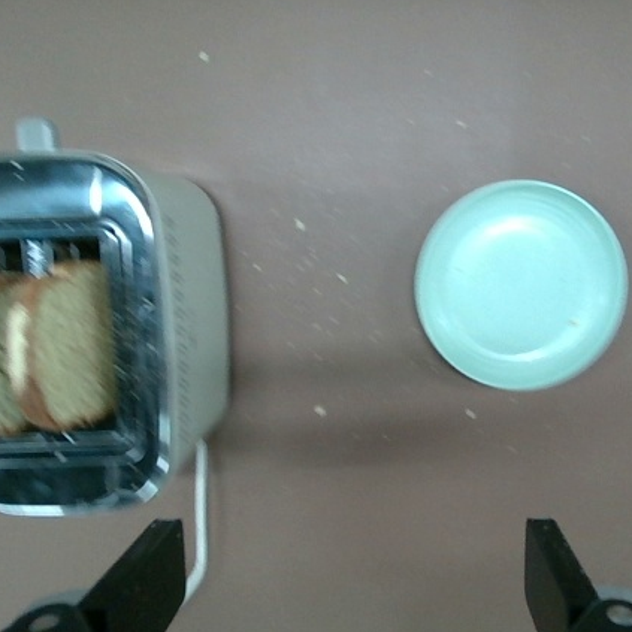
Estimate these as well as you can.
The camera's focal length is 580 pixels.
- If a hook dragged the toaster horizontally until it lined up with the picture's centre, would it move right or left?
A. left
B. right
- B.
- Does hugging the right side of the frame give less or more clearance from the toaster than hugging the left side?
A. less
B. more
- B.
